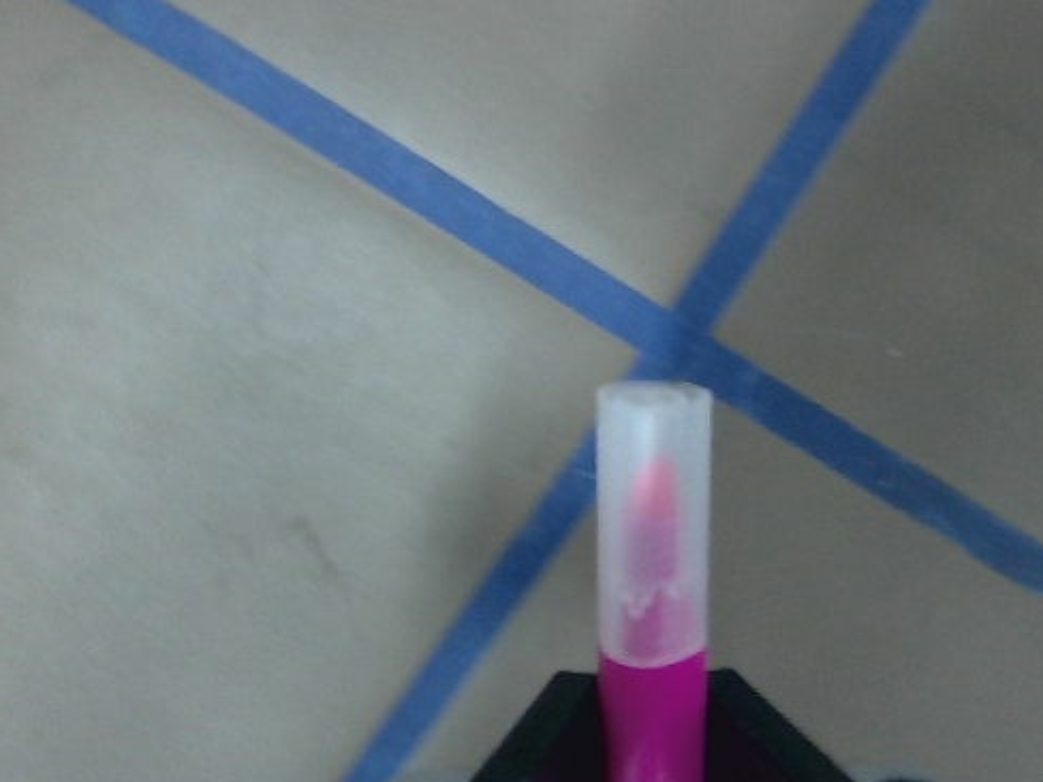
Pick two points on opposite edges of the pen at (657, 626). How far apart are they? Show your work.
Real size ~ 1.5 cm
Edge pixels: (599, 626), (706, 626)
Apparent size = 706 - 599 = 107 px
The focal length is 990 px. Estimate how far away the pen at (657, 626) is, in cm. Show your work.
Depth = focal length * real size / apparent size = 990 * 1.5 / 107 = 13.9 cm
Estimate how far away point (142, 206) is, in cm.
19.6
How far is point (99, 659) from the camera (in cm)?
21.3
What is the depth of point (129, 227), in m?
0.196
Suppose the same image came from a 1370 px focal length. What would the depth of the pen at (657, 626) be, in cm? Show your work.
Depth = focal length * real size / apparent size = 1370 * 1.5 / 107 = 19.2 cm
